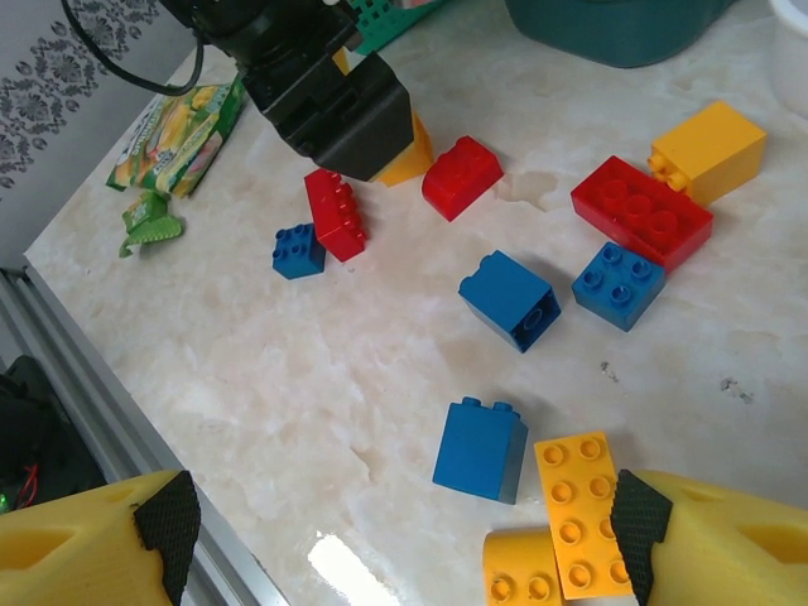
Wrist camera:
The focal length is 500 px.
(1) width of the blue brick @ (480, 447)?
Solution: 4.0 centimetres
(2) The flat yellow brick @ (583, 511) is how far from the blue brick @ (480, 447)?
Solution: 5.0 centimetres
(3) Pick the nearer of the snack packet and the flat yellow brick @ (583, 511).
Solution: The flat yellow brick
